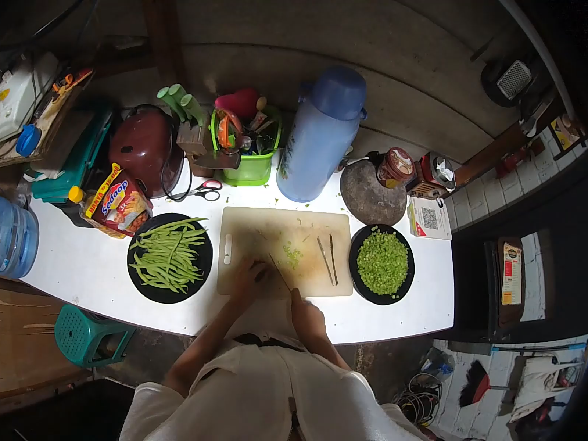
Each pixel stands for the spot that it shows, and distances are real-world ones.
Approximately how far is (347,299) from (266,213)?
310 millimetres

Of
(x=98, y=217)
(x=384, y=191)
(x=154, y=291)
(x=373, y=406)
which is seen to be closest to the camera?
(x=373, y=406)

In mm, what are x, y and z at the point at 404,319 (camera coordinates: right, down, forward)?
(344, 288, 576)

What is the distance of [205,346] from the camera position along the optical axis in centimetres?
35.9

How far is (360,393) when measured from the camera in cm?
20.7

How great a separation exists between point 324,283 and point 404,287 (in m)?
0.252

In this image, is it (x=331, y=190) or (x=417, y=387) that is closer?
(x=331, y=190)

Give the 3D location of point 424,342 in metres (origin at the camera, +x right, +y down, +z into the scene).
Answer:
(1.076, 0.935, 1.390)

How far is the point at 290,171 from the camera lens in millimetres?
532

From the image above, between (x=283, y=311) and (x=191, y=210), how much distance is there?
1.163 feet

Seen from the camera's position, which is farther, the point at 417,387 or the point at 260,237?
the point at 417,387

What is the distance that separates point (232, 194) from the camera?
23.29 inches

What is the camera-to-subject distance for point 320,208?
2.084 ft

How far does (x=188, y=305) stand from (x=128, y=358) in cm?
117.0

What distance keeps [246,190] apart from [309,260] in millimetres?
252

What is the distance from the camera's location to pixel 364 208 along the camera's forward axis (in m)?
0.623

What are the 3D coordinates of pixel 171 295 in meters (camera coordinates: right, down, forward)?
(-0.278, 0.172, 0.443)

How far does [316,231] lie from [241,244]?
19.8 centimetres

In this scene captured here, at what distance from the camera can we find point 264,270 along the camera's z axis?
0.515 m

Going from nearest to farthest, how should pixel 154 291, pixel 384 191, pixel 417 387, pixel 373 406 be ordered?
pixel 373 406, pixel 154 291, pixel 384 191, pixel 417 387

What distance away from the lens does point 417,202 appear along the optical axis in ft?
2.391

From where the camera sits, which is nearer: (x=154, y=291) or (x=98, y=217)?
(x=98, y=217)

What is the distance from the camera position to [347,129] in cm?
39.6
